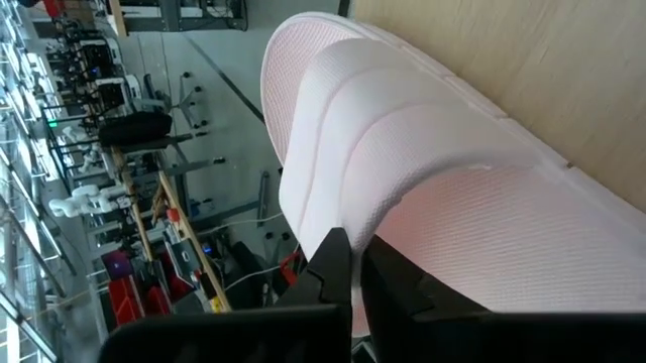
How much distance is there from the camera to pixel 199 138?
3914 mm

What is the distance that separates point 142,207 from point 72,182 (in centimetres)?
191.8

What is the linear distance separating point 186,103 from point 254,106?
1533mm

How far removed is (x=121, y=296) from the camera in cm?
401.6

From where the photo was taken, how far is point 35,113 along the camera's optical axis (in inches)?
169.66

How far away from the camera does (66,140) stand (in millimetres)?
4463

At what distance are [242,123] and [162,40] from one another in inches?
87.35

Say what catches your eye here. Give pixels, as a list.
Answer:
- shelf board (565, 91)

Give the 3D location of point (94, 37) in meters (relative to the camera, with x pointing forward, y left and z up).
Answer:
(4.478, 3.206, 2.040)

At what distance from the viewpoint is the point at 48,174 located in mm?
4483

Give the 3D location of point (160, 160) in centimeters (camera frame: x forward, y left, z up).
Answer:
(401.4, 203.2, 29.6)

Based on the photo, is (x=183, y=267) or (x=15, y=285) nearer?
(x=183, y=267)

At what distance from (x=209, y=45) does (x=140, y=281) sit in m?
3.033

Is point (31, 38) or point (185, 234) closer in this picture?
point (185, 234)

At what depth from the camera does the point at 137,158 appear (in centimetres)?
383.2

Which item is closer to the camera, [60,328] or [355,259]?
[355,259]

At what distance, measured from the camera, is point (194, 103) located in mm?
3685

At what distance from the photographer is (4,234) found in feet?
13.408
